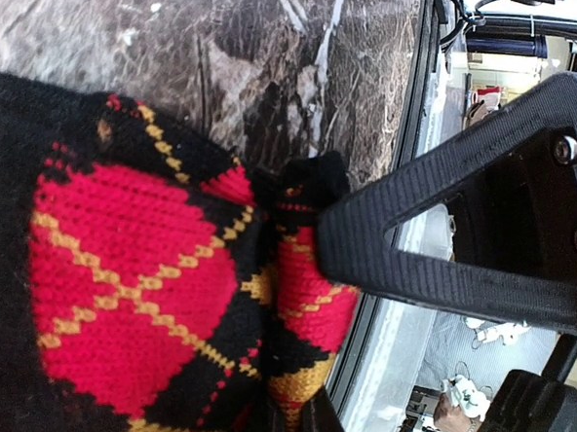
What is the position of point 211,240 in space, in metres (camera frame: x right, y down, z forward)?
(-0.015, 0.005, 0.065)

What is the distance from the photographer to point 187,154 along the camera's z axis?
0.062 metres

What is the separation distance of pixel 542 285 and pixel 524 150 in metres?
0.037

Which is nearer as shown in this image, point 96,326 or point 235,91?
point 96,326

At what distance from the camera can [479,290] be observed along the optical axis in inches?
2.68

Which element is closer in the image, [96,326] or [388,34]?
[96,326]

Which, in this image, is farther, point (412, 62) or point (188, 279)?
point (412, 62)

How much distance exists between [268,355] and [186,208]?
1.67 inches

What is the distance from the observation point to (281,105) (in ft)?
0.294

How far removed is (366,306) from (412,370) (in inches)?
14.22

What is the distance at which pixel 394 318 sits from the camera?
0.238 m

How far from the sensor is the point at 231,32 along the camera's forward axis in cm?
6.9

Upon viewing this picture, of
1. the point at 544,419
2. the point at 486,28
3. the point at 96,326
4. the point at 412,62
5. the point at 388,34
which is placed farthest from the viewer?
the point at 486,28

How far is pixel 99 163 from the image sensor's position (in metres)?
0.048

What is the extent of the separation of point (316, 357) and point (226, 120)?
0.196 ft

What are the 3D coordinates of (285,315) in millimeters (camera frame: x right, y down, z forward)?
(-1, 24, 77)

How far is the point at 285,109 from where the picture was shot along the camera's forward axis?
0.298 ft

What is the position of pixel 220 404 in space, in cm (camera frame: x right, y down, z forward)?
(-1.6, 4.3, 6.8)

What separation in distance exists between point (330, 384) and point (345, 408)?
49 mm

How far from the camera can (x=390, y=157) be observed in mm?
181

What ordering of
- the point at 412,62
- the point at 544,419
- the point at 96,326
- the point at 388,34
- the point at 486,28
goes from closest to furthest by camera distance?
the point at 96,326 < the point at 544,419 < the point at 388,34 < the point at 412,62 < the point at 486,28

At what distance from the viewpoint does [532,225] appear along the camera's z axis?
8.2cm

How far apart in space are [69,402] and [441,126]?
358 mm
